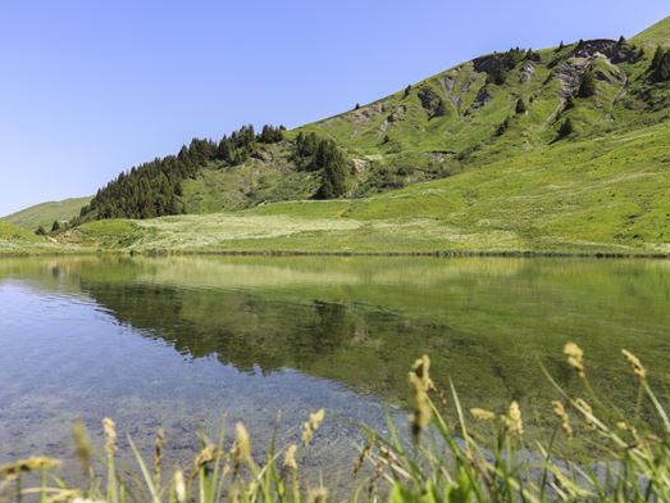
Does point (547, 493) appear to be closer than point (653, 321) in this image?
Yes

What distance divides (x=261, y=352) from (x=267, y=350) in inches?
11.3

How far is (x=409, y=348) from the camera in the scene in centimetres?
2057

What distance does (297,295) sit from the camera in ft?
123

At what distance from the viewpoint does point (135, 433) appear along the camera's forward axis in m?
12.1

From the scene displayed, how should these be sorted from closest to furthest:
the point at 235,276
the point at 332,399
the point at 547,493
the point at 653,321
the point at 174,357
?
the point at 547,493 → the point at 332,399 → the point at 174,357 → the point at 653,321 → the point at 235,276

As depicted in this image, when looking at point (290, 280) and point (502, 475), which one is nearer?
point (502, 475)

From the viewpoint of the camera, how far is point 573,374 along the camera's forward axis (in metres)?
16.5

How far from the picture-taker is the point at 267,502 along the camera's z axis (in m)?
3.85

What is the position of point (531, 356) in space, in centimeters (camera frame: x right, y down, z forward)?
(721, 385, 1901)

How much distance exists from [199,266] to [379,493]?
202 ft

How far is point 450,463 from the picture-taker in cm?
970

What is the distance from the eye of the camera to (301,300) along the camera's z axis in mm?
34876

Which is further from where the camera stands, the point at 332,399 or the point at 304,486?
the point at 332,399

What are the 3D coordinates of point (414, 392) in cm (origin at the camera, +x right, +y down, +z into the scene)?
(36, 64, 237)

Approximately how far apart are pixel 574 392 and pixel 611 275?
39299 mm

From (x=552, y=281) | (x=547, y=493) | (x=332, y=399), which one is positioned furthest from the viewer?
(x=552, y=281)

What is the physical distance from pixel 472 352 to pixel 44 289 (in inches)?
1413

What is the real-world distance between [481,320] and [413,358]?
9.07 meters

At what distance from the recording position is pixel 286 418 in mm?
13063

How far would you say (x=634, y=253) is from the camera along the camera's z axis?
2833 inches

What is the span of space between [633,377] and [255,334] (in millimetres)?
15096

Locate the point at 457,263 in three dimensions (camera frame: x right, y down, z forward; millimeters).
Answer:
(15978, 1607, 67180)
